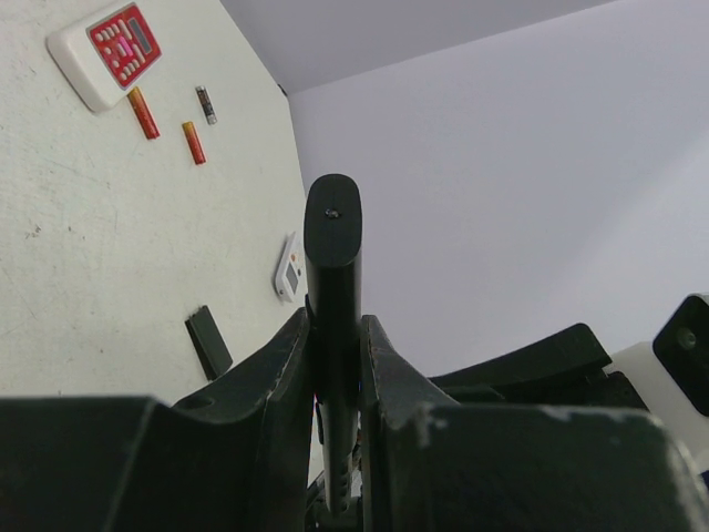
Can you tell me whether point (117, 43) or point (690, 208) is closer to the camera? point (117, 43)
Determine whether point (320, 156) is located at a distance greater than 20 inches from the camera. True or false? true
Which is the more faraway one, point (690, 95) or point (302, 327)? point (690, 95)
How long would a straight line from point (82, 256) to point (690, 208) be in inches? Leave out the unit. 36.5
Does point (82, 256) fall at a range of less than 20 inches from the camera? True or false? true
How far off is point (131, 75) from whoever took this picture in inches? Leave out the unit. 13.5
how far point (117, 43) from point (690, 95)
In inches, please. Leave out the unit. 37.0
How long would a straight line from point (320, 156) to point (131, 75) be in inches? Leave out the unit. 23.8
